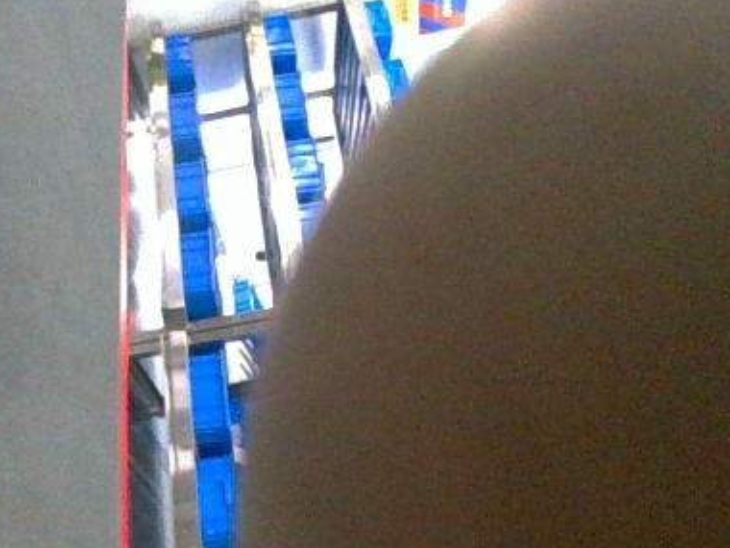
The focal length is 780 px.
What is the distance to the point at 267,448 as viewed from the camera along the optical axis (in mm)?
75

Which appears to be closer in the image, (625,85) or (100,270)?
(625,85)

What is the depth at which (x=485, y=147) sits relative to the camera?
0.222 feet

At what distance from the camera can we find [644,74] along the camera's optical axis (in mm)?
64

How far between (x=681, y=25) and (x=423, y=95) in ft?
0.072

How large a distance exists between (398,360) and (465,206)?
1.4 cm

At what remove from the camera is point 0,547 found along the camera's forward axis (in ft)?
1.295

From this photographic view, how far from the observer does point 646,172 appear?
6.1 cm

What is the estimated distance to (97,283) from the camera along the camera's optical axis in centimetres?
67.4

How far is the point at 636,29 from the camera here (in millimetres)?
65

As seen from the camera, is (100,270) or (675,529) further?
(100,270)

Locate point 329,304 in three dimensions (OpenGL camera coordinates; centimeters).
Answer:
(-0.4, -0.3, -7.3)

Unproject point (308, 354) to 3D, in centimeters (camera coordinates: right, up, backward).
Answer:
(-0.6, -0.8, -7.4)

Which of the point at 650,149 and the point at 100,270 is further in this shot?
the point at 100,270

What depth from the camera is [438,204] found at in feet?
0.225

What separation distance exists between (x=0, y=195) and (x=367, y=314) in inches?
19.82

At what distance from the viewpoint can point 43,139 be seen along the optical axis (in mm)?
616

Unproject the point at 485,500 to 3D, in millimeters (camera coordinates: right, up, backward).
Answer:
(10, -18, -61)

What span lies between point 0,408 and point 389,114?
428 millimetres
